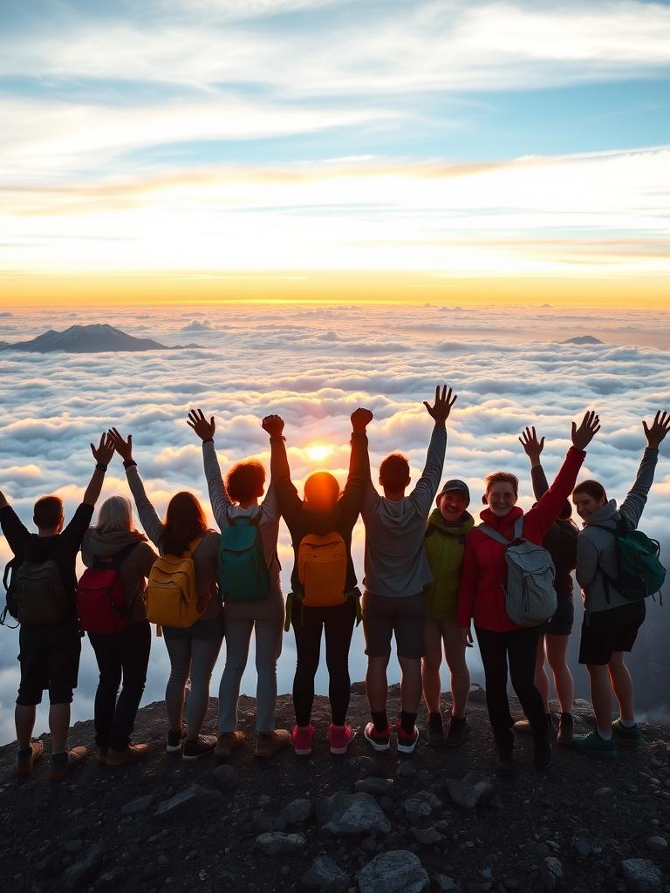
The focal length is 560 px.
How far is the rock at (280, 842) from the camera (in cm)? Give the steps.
Edge pixels: (255, 843), (306, 843)
Real span ≈ 38.0 cm
Apparent span = 306 - 255 = 51 px
Distance from the camera = focal length × real span / apparent span = 560 × 38.0 / 51 = 417.3 cm
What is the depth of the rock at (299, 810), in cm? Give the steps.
Edge pixels: (282, 811), (312, 811)
Real span ≈ 23.9 cm
Apparent span = 312 - 282 = 30 px
Distance from the camera = focal length × real span / apparent span = 560 × 23.9 / 30 = 446.1 cm
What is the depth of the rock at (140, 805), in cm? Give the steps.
Edge pixels: (121, 813), (155, 799)
Real span ≈ 31.2 cm
Apparent span = √((155 - 121)² + (813 - 799)²) = 37 px
Distance from the camera = focal length × real span / apparent span = 560 × 31.2 / 37 = 472.2 cm
